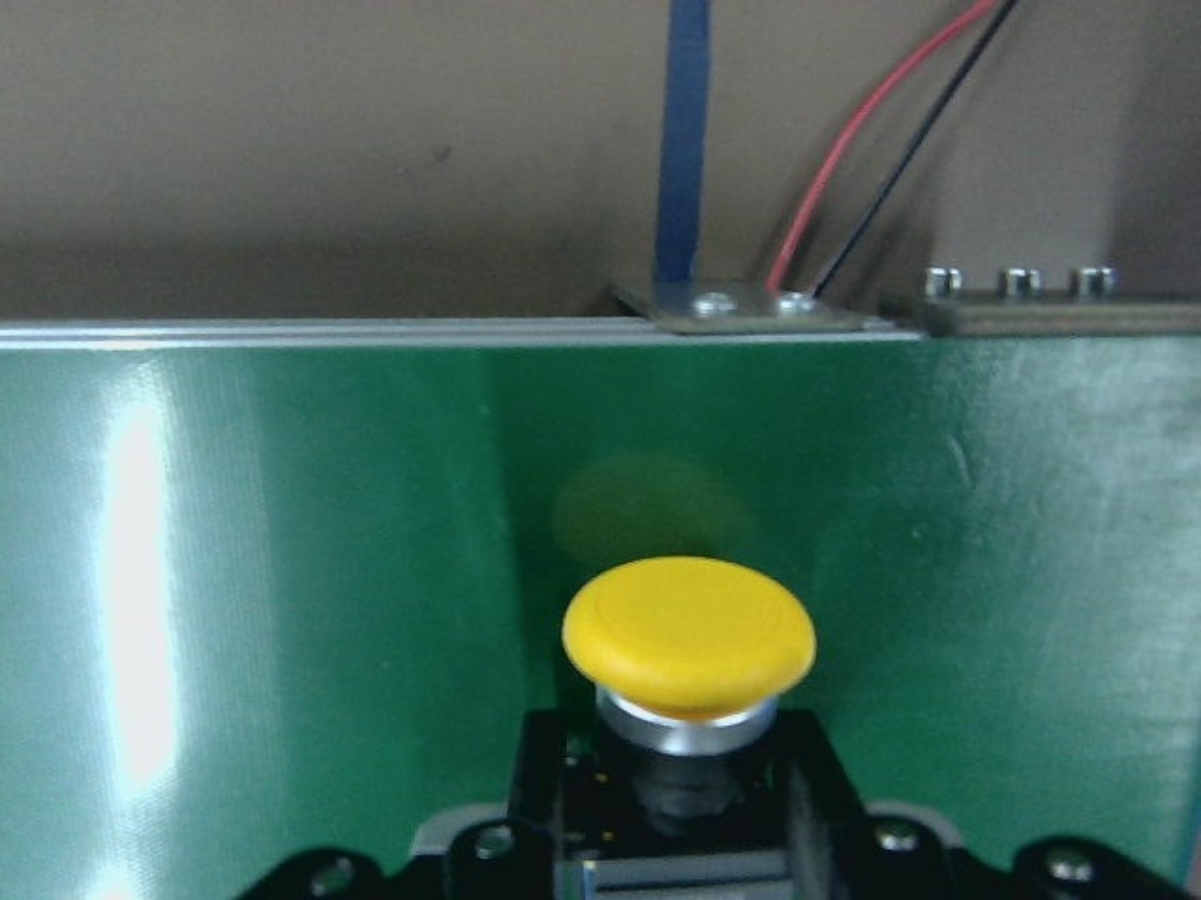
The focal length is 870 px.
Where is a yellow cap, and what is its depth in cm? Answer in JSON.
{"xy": [689, 636], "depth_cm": 13.7}
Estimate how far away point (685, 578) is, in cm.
14.9
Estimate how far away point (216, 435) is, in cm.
14.2
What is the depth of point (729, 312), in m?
0.152
